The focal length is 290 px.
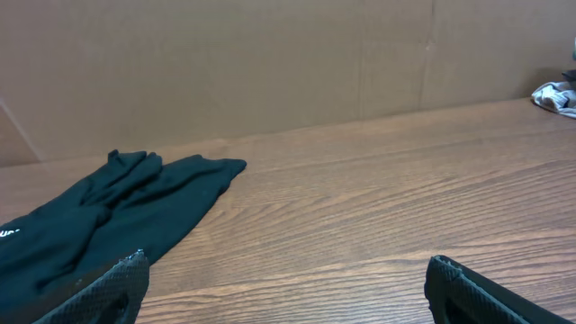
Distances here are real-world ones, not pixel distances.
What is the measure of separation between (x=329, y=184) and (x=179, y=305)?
0.252 metres

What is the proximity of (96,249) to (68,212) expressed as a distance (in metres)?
0.078

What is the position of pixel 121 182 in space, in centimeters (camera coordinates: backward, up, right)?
(-44.1, -3.0, -25.5)

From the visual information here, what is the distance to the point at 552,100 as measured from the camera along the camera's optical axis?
23.00 inches

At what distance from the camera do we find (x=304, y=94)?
594mm

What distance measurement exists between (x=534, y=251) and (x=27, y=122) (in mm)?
803

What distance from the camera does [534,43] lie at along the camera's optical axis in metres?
0.621

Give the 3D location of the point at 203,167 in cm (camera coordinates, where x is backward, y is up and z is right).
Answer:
(-48.3, -0.8, -14.1)

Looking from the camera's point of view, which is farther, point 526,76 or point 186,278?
point 526,76

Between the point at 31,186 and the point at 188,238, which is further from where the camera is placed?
the point at 31,186

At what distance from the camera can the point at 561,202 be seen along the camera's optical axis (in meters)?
0.358

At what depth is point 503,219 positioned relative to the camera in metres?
0.343

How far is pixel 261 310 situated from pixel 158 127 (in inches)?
17.49

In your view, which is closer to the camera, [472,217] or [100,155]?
[472,217]

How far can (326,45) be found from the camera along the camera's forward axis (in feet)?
1.798

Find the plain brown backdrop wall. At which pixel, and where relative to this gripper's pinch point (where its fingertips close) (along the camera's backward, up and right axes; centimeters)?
[271, 63], offset (-45.4, 22.1, -3.2)

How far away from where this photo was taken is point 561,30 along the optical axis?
61.6 cm

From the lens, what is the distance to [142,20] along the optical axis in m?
0.479
